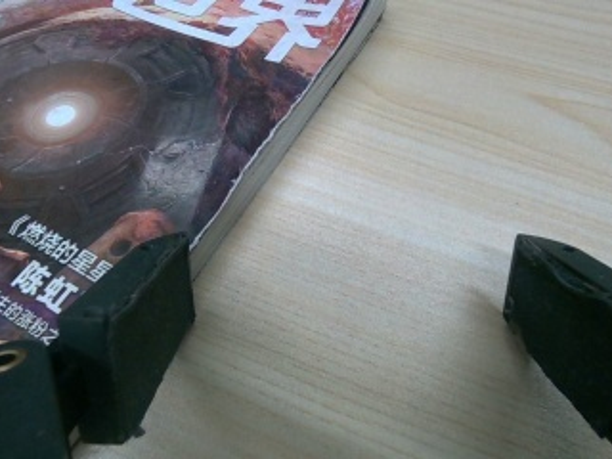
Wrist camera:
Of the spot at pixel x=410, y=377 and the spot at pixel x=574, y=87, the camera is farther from the spot at pixel x=574, y=87.
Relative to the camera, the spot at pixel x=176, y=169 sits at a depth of 4.9 inches.
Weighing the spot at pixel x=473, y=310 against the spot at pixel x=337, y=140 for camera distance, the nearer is the spot at pixel x=473, y=310.
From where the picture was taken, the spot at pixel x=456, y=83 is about 5.6 inches away.
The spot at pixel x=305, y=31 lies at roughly 6.1 inches from the camera.
